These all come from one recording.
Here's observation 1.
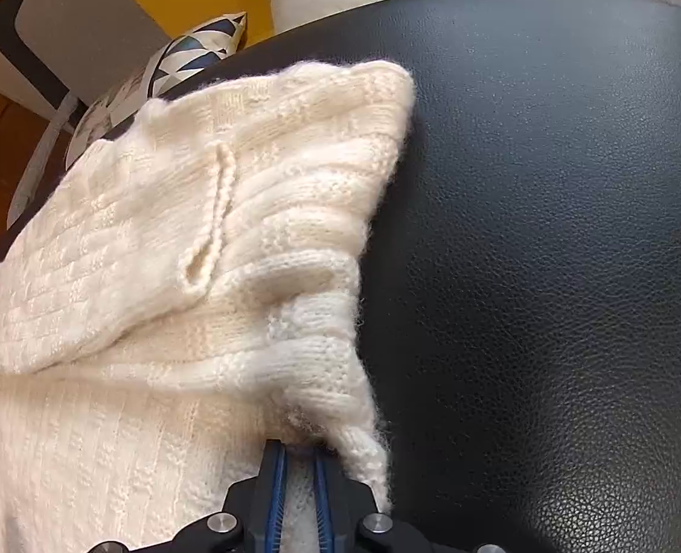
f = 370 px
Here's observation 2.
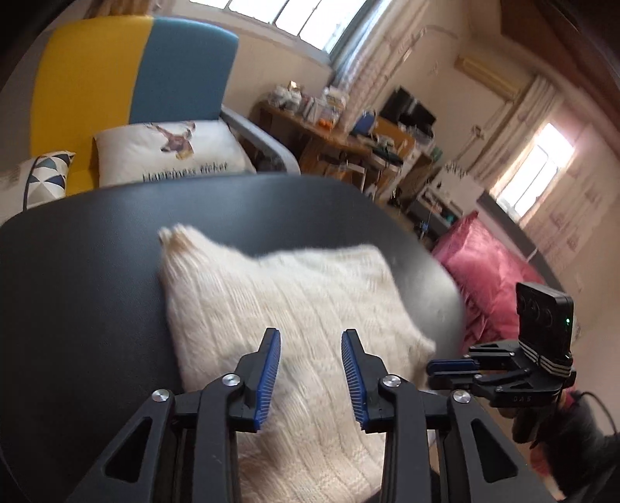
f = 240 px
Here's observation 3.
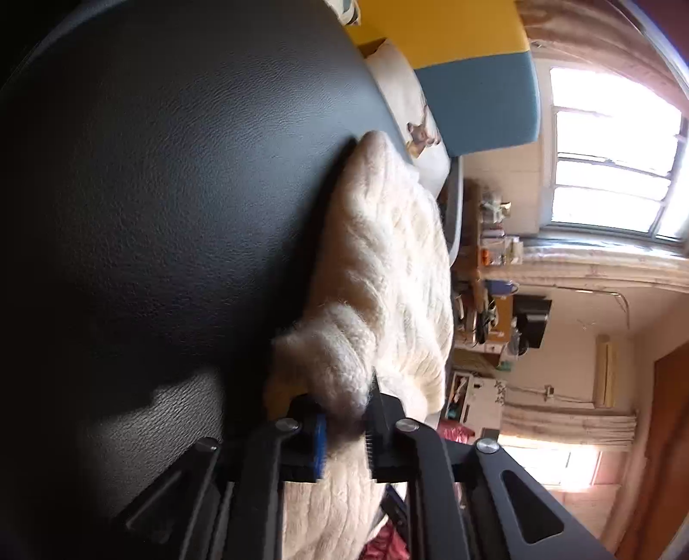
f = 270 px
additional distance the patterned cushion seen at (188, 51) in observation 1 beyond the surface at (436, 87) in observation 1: 40.2 cm
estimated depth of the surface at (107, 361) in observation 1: 15.1 cm
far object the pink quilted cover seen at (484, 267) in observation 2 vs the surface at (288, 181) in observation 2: The pink quilted cover seen at (484, 267) in observation 2
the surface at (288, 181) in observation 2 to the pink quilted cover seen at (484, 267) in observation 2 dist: 92.2 cm
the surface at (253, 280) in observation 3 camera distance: 13.7 cm
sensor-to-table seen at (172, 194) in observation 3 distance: 9.4 cm
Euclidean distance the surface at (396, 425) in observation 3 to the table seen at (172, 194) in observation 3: 13.0 cm
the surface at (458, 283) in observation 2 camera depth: 83.9 cm
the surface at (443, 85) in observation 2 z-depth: 181.1 cm
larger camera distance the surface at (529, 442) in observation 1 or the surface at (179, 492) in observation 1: The surface at (179, 492) in observation 1
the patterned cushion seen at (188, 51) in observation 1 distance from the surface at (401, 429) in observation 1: 73.0 cm
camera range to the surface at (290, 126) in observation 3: 14.8 cm
